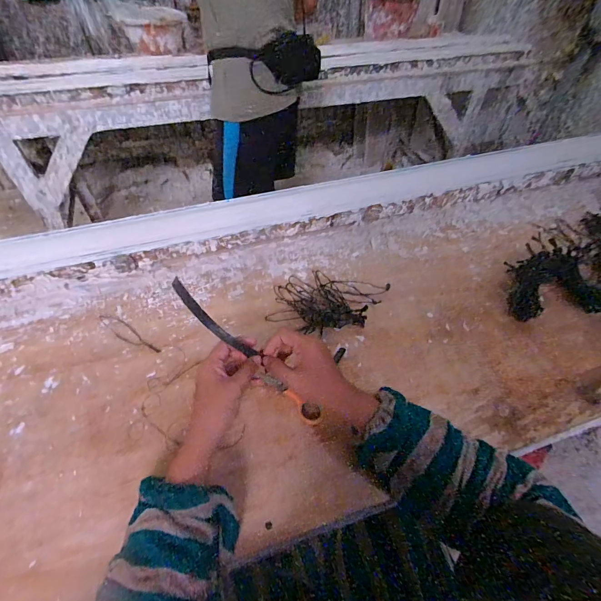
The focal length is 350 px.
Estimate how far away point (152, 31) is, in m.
1.329
